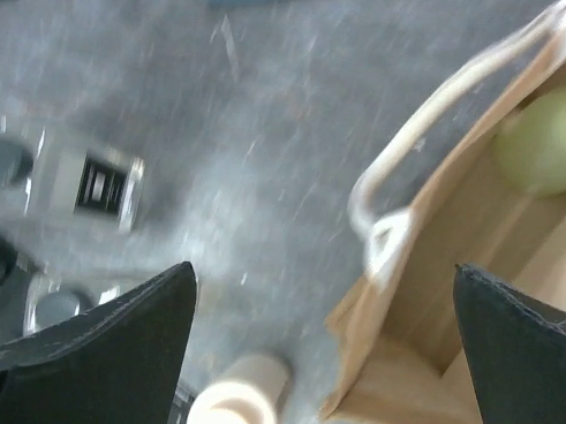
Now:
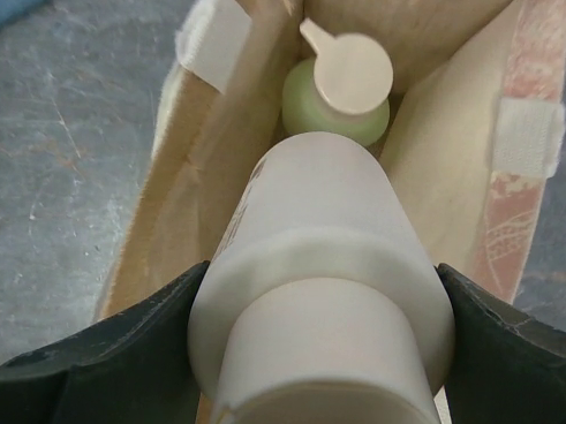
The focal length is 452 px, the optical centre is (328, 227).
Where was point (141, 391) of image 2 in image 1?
on the gripper
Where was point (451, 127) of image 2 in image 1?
out of view
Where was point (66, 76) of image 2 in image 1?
[323, 52]
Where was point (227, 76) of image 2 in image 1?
out of view
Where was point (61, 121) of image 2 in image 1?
[305, 86]
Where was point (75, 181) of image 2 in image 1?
[297, 137]
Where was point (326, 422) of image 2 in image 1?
out of view
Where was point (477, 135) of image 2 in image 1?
out of view
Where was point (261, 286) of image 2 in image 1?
out of view
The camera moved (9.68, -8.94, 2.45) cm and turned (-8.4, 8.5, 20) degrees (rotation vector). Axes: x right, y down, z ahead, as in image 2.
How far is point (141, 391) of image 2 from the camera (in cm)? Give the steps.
Same point in image 1: it moves with the camera, so can't triangulate
Estimated depth ≈ 8.7 cm
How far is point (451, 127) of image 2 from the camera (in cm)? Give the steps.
Same point in image 1: out of view, so can't triangulate
Estimated depth ≈ 27.5 cm
